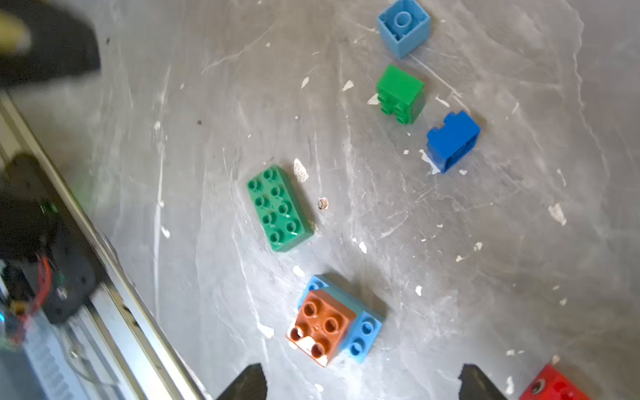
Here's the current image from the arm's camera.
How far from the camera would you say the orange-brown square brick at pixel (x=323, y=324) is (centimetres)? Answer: 18 centimetres
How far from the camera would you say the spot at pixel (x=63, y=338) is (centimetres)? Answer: 31 centimetres
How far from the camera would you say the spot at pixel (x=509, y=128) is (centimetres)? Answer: 21 centimetres
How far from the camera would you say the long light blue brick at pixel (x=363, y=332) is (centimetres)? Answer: 19 centimetres
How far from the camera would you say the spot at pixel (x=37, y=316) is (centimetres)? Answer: 33 centimetres
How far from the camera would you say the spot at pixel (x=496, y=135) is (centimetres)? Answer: 21 centimetres
